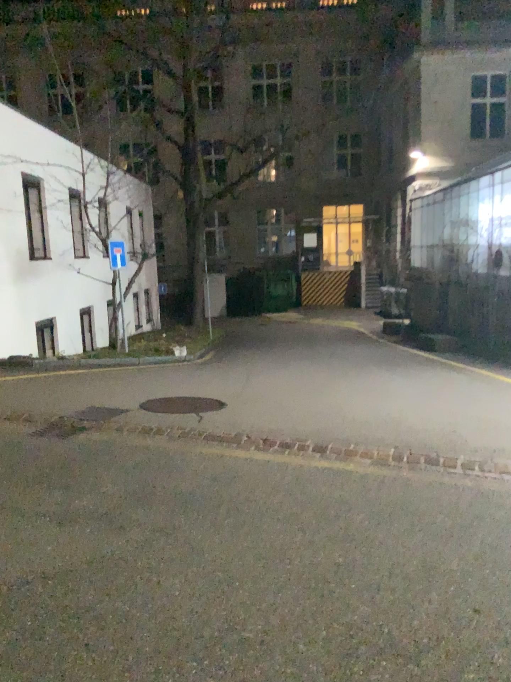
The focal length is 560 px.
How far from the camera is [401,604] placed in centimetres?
266

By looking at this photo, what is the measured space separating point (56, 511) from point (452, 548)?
243 centimetres

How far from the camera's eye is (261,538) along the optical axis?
328 centimetres

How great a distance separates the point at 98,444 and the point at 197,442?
33.3 inches

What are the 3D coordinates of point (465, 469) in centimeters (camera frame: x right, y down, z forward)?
(161, 103, 429)

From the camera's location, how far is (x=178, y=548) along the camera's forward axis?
316 centimetres

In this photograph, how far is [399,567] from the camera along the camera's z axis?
298 cm

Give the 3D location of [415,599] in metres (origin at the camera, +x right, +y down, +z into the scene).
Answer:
(0.77, 1.27, 2.70)

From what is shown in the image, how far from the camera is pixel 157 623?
2.52 meters

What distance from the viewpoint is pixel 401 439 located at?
16.0 ft

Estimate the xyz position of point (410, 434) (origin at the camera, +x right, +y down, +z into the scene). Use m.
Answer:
(1.38, 0.89, 4.99)

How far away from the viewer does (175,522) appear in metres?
3.48

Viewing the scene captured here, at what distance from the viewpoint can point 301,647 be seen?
2393mm

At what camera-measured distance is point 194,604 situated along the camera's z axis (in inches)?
104

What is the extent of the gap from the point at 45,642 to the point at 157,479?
179 centimetres

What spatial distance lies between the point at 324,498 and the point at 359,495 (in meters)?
0.25
